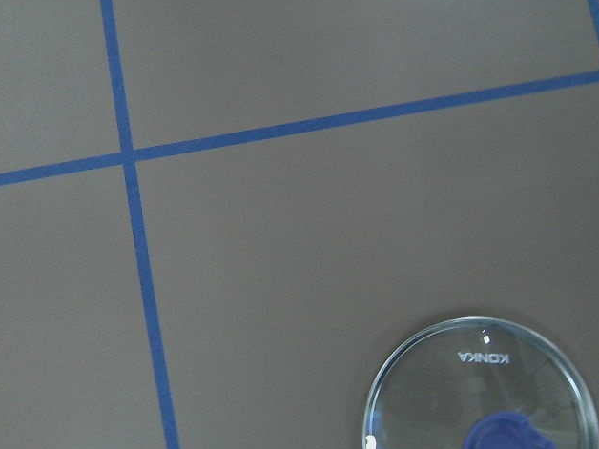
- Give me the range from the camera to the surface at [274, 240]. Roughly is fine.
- Approximately 35 cm
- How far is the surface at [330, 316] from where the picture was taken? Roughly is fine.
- Approximately 35 cm
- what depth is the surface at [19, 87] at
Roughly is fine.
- Approximately 37 cm
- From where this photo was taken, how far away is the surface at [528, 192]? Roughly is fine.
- Approximately 35 cm
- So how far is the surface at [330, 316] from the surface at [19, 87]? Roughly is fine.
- Approximately 32 cm
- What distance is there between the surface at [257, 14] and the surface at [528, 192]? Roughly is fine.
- Approximately 27 cm
